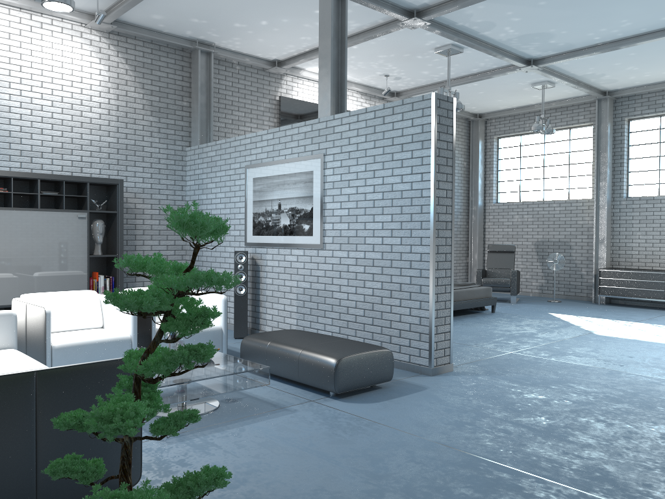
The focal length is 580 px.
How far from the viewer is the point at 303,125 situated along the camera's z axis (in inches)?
251

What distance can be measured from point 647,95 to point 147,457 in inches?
424

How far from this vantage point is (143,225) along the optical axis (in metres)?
7.97

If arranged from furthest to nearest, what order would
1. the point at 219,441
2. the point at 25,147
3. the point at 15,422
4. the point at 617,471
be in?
the point at 25,147
the point at 219,441
the point at 617,471
the point at 15,422

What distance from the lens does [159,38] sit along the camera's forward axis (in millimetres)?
7803

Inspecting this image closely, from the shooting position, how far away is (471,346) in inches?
256

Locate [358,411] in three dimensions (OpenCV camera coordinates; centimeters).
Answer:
(18, 114, 405)

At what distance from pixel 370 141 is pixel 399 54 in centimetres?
372

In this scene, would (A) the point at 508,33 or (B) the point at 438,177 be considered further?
(A) the point at 508,33

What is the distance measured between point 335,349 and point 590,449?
1.93 m

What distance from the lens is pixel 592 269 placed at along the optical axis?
11301 millimetres

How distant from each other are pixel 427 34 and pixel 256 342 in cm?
509

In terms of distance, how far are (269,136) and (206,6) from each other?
1769 millimetres

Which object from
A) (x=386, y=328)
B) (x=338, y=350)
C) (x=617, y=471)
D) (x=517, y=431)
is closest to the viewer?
(x=617, y=471)

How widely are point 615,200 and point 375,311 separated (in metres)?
7.47

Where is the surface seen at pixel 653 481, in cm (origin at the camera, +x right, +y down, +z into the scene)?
(163, 118, 292)

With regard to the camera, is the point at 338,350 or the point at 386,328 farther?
the point at 386,328

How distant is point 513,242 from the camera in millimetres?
12566

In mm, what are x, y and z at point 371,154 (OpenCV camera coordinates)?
(384, -923, 5623)

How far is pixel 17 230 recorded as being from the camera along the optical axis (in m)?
6.38

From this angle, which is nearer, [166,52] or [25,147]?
[25,147]

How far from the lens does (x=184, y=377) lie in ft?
12.4

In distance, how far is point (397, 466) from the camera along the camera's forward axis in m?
3.09
